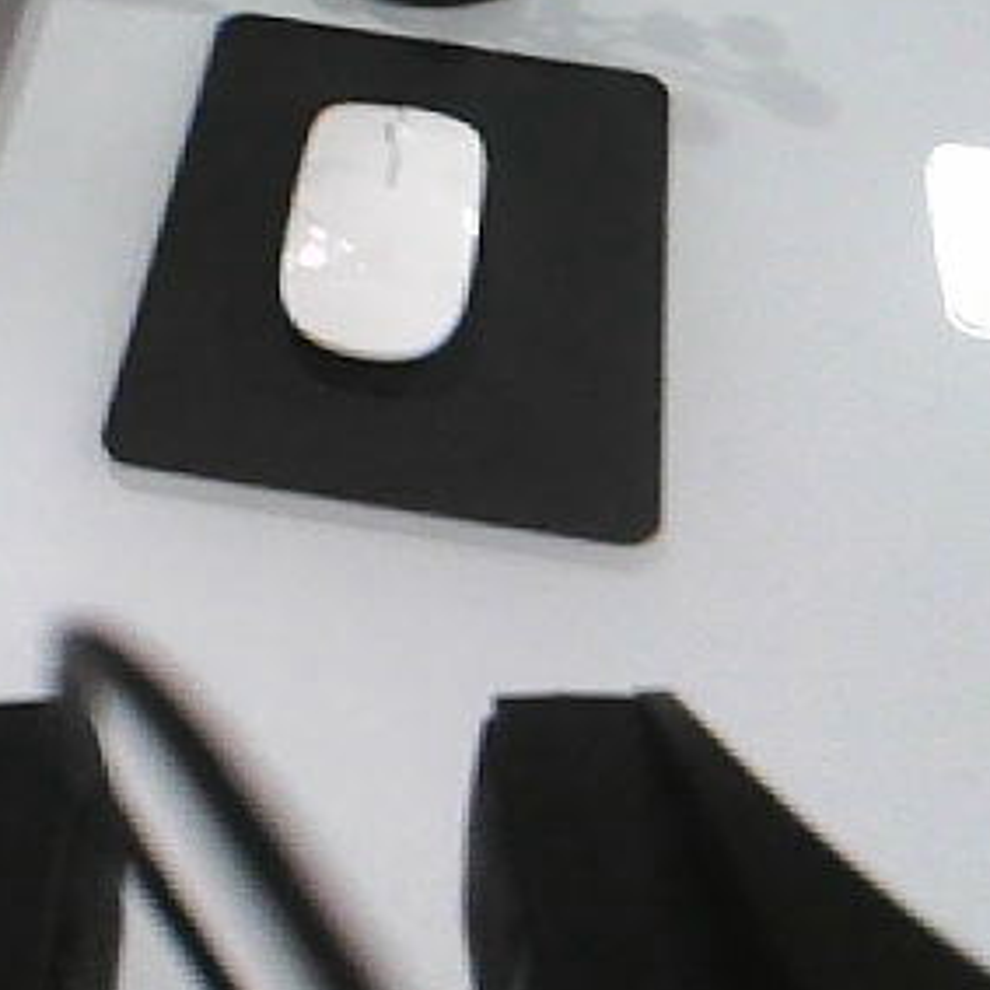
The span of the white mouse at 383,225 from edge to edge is 5.9 cm.
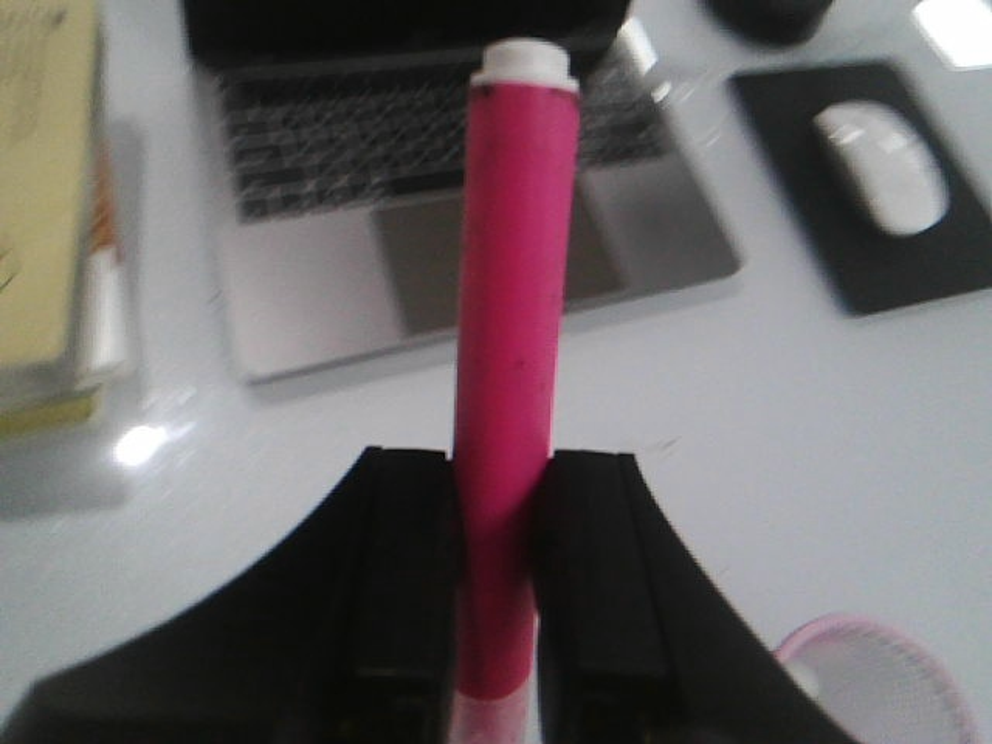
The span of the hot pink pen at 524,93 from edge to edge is 1.3 cm.
